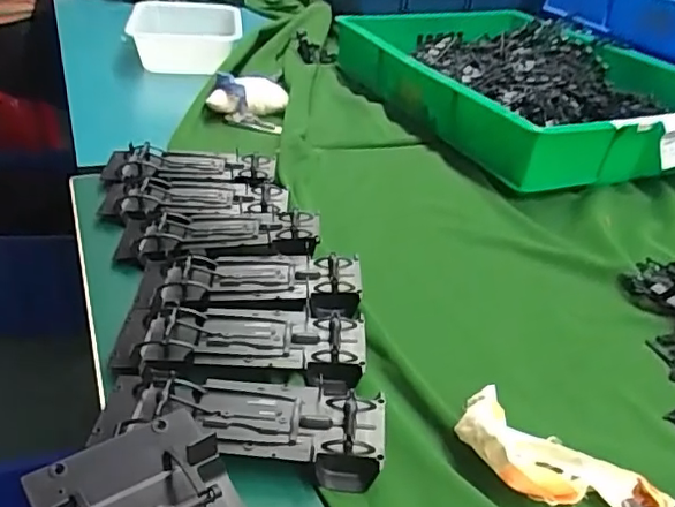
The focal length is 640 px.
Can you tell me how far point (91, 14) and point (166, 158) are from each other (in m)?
0.84

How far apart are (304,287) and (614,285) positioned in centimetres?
29.9

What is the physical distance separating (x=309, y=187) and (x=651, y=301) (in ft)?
1.22

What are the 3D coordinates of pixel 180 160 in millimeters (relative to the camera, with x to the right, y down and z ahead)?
(-187, -104, 772)

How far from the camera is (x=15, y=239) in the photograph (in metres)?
1.49

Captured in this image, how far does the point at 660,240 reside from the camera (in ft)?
2.42

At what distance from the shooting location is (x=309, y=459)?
1.304 ft

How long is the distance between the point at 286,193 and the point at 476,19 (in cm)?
64.7

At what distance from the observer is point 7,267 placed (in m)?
1.55

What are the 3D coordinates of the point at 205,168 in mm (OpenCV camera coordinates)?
(-155, -93, 762)

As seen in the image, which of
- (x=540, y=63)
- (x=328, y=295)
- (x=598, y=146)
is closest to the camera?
(x=328, y=295)

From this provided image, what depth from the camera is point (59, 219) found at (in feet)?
5.15

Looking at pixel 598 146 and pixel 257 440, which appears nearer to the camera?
pixel 257 440

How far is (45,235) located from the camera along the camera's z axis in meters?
1.50

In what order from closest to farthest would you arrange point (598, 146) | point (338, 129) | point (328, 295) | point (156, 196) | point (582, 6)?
point (328, 295), point (156, 196), point (598, 146), point (338, 129), point (582, 6)

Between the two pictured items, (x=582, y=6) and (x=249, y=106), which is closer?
(x=249, y=106)

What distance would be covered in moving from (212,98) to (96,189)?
0.25 m

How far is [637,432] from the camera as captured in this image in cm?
47.9

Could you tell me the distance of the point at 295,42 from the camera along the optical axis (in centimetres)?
122.3

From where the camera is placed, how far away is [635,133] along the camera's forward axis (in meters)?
0.78

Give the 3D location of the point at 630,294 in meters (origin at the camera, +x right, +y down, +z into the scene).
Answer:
(0.268, 0.042, 0.618)

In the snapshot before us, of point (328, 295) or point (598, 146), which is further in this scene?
point (598, 146)

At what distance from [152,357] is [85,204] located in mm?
324
